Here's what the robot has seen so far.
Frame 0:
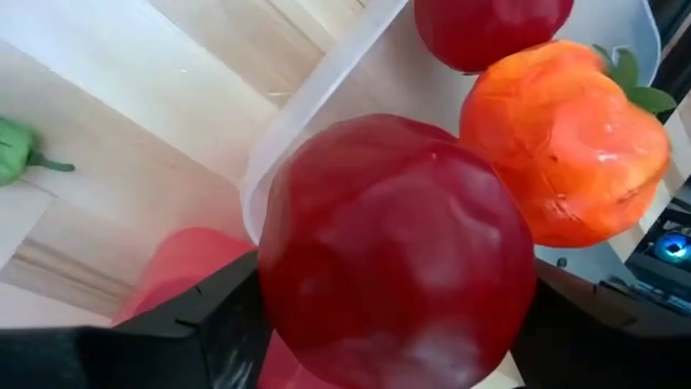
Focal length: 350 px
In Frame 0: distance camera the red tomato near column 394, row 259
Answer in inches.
2.6 in from the camera.

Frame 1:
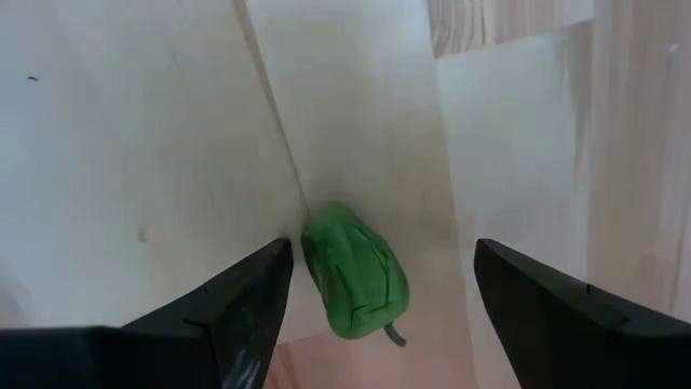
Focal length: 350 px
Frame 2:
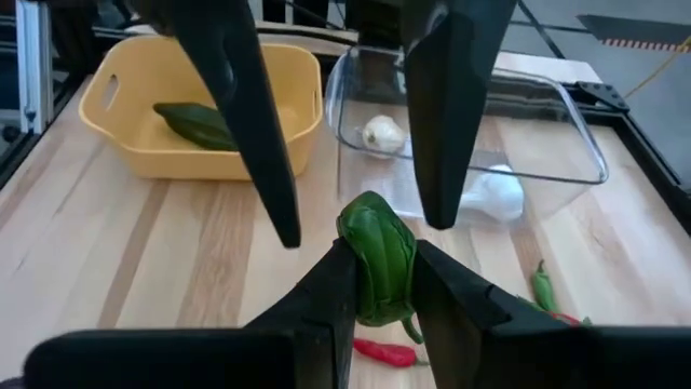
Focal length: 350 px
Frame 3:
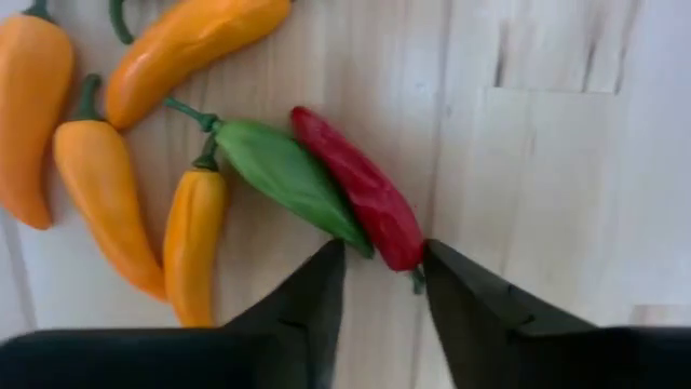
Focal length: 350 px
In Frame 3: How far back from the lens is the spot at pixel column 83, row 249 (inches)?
The depth is 3.3 in.

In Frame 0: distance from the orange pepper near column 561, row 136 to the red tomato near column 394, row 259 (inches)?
3.1 in or so.

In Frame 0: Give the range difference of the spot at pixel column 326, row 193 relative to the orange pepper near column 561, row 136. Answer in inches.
Around -1.6 in, I think.

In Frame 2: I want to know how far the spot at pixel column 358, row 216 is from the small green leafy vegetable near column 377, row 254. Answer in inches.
Approximately 0.5 in.

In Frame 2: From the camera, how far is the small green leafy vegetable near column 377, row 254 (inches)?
Depth: 3.8 in.

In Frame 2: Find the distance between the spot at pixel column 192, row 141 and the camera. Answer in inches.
About 14.7 in from the camera.

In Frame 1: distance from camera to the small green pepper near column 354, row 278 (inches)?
The small green pepper near column 354, row 278 sits about 3.7 in away.

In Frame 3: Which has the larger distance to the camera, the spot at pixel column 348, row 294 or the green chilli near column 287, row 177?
The spot at pixel column 348, row 294 lies farther out.

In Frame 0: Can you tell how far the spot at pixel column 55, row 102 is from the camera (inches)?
Estimated at 5.4 in.

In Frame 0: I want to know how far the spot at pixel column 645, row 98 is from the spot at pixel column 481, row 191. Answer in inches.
Somewhere around 3.7 in.

